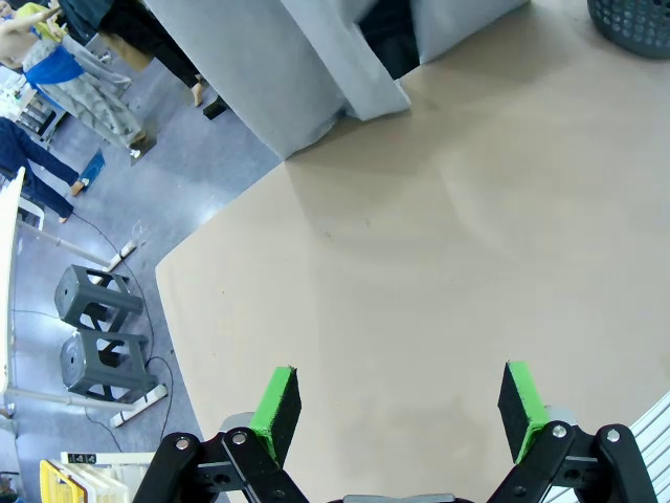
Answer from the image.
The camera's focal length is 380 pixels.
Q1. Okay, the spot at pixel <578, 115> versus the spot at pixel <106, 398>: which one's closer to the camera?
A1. the spot at pixel <578, 115>

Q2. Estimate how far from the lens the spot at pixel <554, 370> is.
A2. 35.0 cm

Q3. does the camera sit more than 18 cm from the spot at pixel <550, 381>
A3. yes

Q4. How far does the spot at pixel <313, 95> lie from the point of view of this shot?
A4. 50.2 cm

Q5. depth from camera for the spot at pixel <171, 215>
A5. 203.4 cm

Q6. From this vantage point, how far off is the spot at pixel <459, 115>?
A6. 49.6 cm

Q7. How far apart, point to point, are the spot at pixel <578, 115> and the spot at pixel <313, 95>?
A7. 37.7 cm

